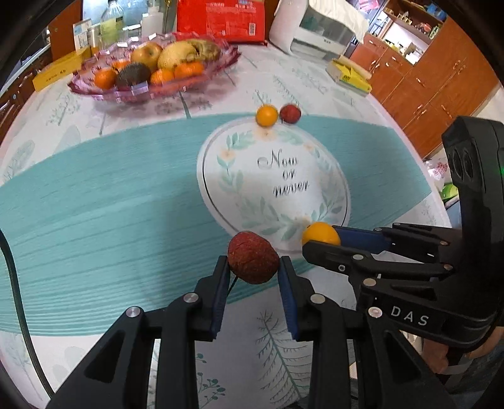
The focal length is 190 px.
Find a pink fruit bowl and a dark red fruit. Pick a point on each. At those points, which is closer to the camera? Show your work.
Pink fruit bowl: pixel (151, 78), depth ≈ 20.3 cm
Dark red fruit: pixel (253, 261), depth ≈ 11.3 cm
Comparison: 11.3 < 20.3
Closer to the camera: dark red fruit
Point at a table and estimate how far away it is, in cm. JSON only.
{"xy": [94, 204], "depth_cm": 15.3}
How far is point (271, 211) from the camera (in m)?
0.203
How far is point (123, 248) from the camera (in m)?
0.147
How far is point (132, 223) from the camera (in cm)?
15.9
